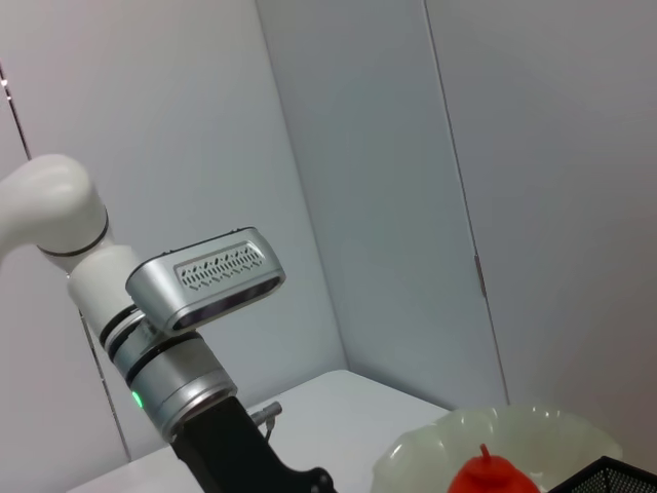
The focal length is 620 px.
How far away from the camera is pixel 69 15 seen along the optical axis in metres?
0.81

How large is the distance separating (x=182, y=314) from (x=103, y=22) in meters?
0.61

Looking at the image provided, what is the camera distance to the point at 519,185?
57.3 cm

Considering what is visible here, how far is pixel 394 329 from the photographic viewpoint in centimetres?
86.0

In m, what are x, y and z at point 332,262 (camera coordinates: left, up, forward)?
(0.005, -0.023, 0.973)

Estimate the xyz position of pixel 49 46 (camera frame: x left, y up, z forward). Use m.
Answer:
(0.365, 0.257, 0.803)

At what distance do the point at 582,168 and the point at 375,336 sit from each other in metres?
0.48

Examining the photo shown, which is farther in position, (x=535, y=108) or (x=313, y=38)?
(x=313, y=38)

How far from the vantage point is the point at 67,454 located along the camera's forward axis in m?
0.84

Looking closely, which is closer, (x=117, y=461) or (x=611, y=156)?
(x=611, y=156)

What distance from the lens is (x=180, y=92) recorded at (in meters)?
0.89

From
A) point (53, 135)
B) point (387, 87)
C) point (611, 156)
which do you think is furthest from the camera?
point (53, 135)

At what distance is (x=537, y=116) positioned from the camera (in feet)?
1.75

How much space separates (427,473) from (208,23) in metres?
0.68

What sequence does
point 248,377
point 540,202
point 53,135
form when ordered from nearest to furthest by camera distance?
point 540,202
point 53,135
point 248,377

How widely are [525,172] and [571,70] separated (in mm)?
102

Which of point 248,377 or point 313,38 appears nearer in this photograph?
point 313,38

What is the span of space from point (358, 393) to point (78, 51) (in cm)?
60.2

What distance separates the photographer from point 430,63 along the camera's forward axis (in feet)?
2.07

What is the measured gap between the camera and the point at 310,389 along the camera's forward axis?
969 mm

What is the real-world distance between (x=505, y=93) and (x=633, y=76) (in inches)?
4.94

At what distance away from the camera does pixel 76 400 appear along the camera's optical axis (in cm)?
84.8

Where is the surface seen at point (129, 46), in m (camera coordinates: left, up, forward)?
(0.279, 0.273, 0.850)
